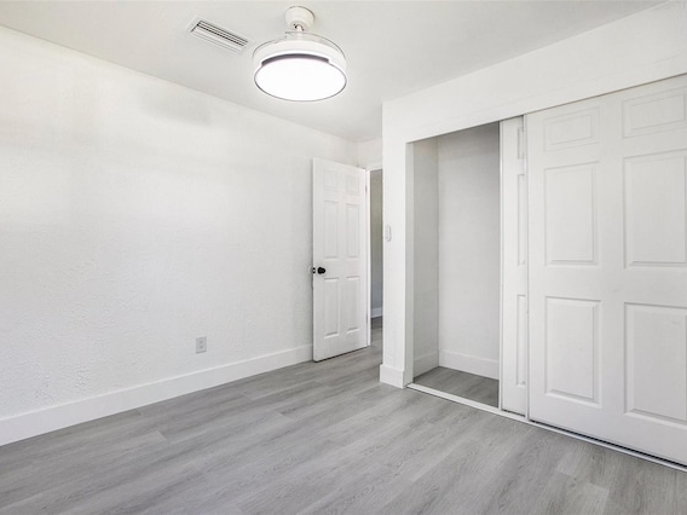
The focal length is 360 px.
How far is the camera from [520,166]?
2536 mm

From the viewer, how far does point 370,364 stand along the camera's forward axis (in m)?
3.77

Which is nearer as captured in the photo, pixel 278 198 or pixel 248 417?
pixel 248 417

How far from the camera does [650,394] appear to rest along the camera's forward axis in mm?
1977

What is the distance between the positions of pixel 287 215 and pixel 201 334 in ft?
4.63

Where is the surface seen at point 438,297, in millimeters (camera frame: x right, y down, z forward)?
(978, 416, 3714)

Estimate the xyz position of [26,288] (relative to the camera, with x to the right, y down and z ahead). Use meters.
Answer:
(-1.99, 0.19, 2.34)

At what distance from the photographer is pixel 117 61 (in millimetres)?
2641

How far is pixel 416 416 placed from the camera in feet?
8.39

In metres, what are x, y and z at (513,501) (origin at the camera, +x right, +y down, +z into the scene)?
(0.79, 1.13, 1.67)

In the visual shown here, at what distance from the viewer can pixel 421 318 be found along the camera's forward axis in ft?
11.5

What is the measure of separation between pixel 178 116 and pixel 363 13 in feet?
5.75

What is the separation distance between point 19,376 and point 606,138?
385cm

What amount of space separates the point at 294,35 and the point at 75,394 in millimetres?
2704

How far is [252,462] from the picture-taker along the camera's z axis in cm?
203

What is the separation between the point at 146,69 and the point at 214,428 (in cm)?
262

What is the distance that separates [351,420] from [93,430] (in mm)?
1677

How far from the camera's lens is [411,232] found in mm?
3215

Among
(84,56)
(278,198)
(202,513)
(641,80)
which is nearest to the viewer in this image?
(202,513)

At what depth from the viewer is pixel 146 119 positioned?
112 inches

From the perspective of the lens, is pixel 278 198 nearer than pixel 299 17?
No

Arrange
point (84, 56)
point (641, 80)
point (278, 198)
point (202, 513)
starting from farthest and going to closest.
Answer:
point (278, 198)
point (84, 56)
point (641, 80)
point (202, 513)
